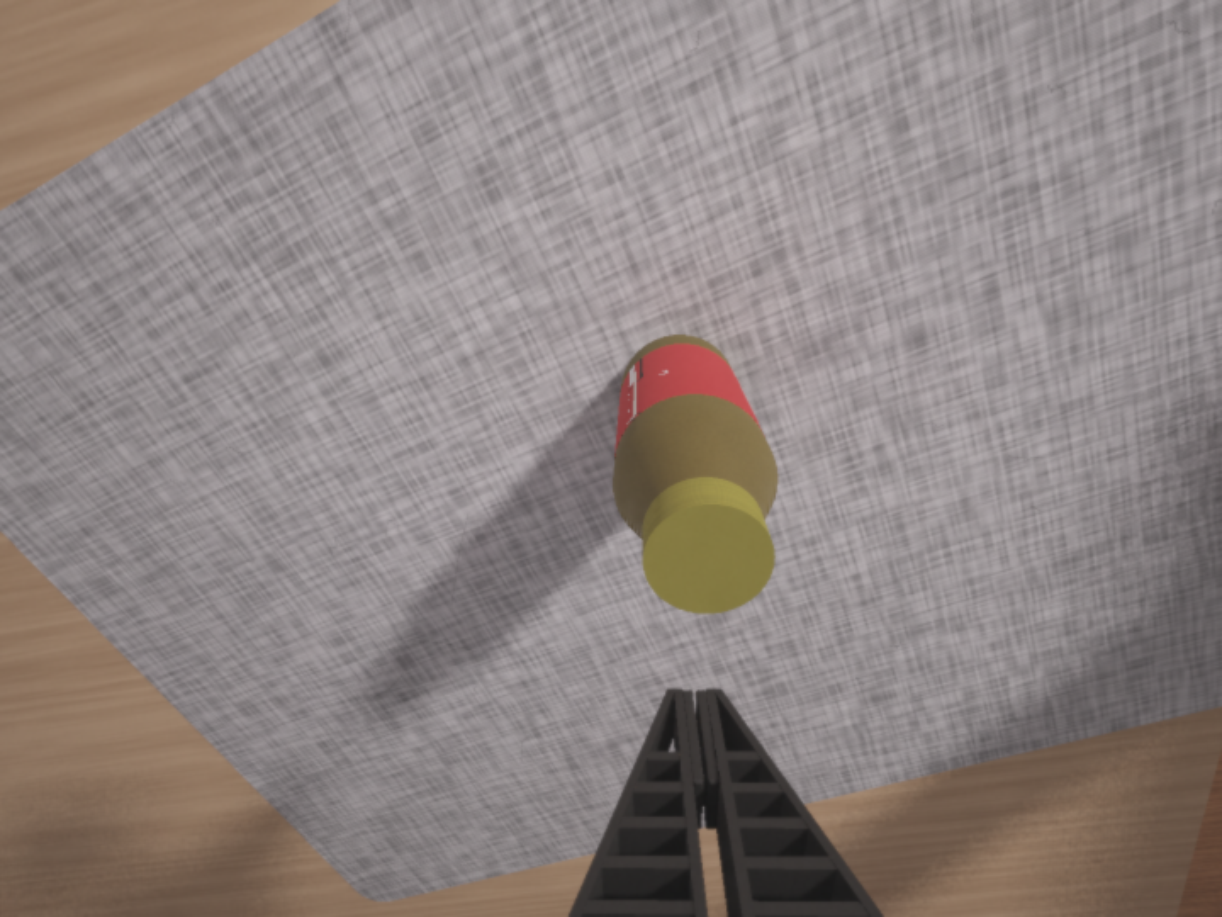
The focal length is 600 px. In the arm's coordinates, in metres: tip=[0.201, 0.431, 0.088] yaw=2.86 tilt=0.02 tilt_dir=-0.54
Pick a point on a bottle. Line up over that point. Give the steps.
Bottle: pixel (695, 476)
Spot straight below the gripper: (680, 586)
Gap right in the picture ≈ 0.004 m
Gap up in the picture ≈ 0.021 m
Picture right, in the arm's axes = (cos(yaw), sin(yaw)) = (cos(2.86), sin(2.86)) = (-0.961, 0.278)
Picture up, in the arm's axes = (-sin(yaw), cos(yaw)) = (-0.278, -0.961)
Move = gap right × picture right + gap up × picture up = 0.004 × (-0.961, 0.278) + 0.021 × (-0.278, -0.961) = (-0.010, -0.019) m
New position = tip + move = (0.201, 0.431) + (-0.010, -0.019) = (0.191, 0.412) m
Length of the move = √((-0.010)² + (-0.019)²) = 0.021 m
Lined up already (within 0.02 m)? 0.021 ≥ 0.02, so no
